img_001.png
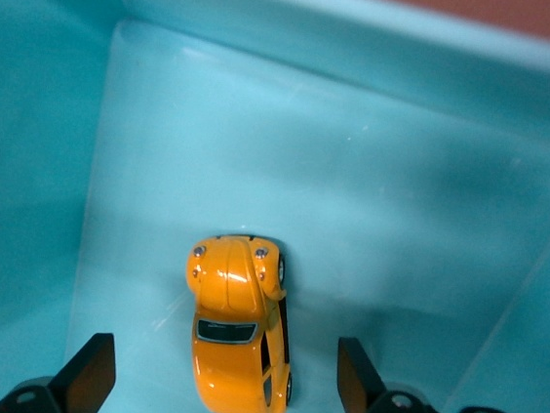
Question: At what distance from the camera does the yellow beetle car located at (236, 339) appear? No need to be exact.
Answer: That's 7 in.

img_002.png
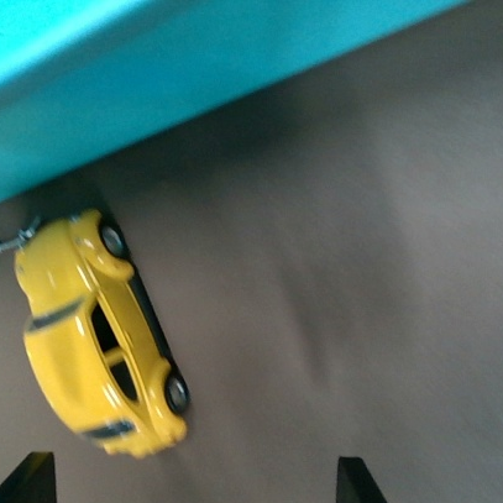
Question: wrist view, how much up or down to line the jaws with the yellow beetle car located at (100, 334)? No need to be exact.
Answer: Jog 2 in up.

